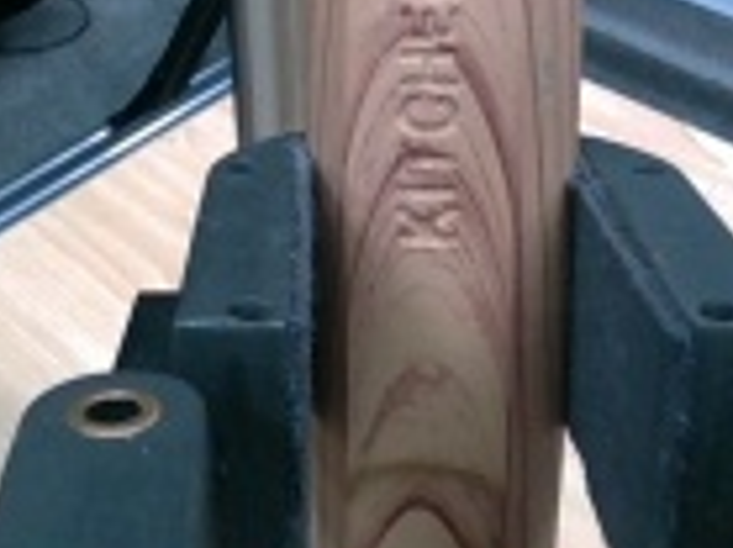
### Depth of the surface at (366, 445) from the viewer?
Around 9.9 cm.

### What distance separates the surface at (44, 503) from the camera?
Looks like 6.3 cm.

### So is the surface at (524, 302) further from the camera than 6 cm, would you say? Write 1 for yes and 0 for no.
1

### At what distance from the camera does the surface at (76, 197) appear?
Roughly 52.4 cm.

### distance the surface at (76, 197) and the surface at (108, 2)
Close to 134.7 cm.

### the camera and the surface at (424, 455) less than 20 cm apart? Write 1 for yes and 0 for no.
1

